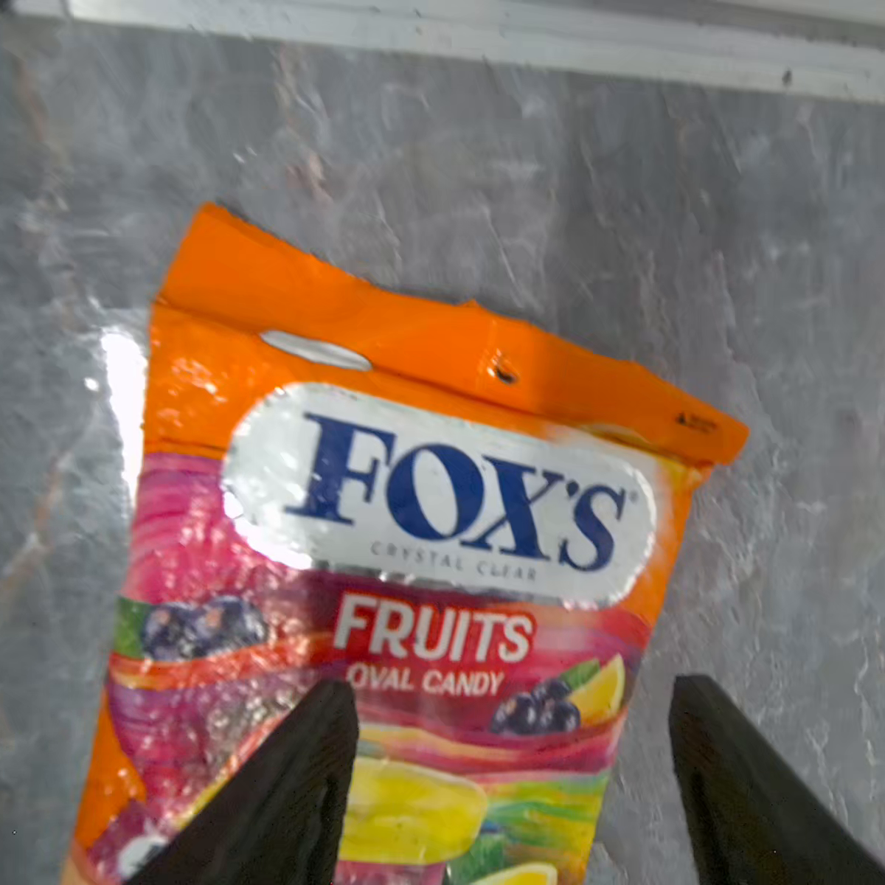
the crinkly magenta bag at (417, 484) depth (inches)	4.2
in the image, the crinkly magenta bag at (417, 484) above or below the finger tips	above
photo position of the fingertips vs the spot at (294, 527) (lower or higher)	lower
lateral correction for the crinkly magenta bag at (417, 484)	left
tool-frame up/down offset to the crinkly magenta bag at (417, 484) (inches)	up by 1.2
